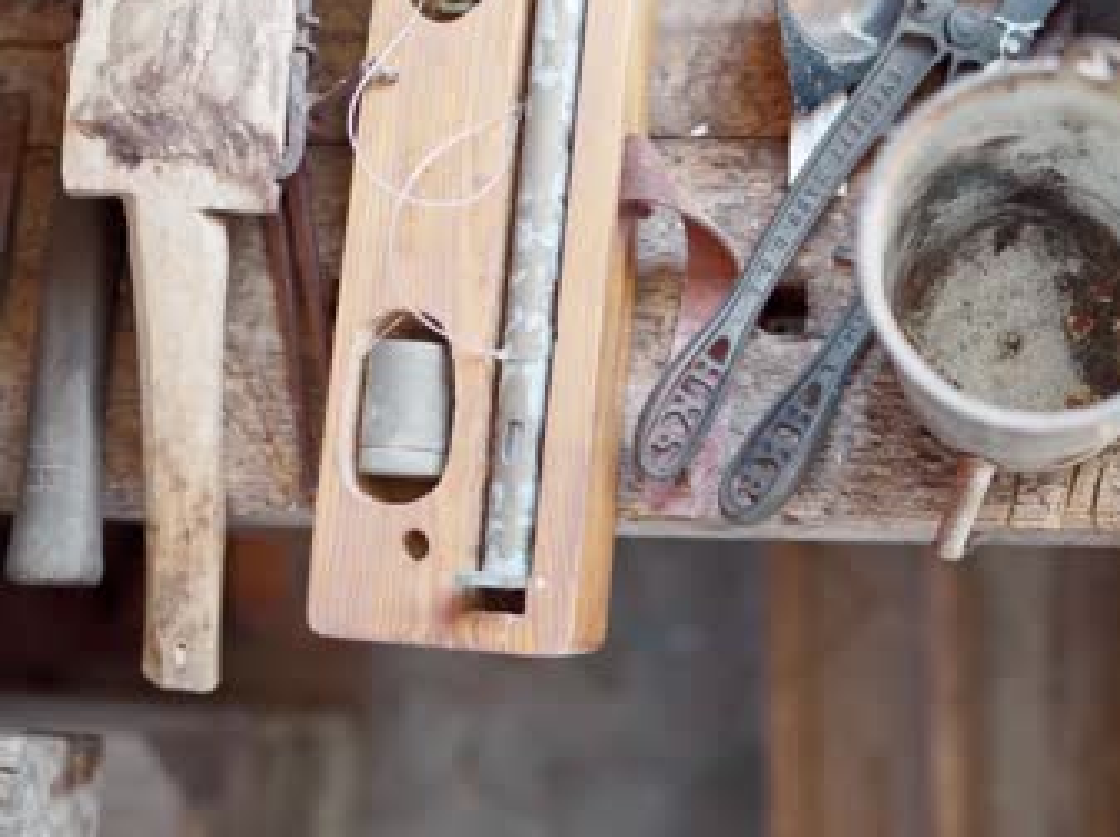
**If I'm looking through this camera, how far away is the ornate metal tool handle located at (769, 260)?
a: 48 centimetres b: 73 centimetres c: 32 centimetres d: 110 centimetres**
d

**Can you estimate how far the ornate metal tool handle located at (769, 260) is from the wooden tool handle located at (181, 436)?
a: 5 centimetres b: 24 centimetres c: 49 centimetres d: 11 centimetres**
b

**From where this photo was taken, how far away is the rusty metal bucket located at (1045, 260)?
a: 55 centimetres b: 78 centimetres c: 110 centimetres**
c

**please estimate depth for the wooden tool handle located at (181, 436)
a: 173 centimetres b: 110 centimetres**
b

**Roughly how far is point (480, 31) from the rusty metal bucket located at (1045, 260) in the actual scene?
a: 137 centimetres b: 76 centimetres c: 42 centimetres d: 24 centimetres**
d

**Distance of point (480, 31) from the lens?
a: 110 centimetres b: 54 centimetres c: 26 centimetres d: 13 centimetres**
a

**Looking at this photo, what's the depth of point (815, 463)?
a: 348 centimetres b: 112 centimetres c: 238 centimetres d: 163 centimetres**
b

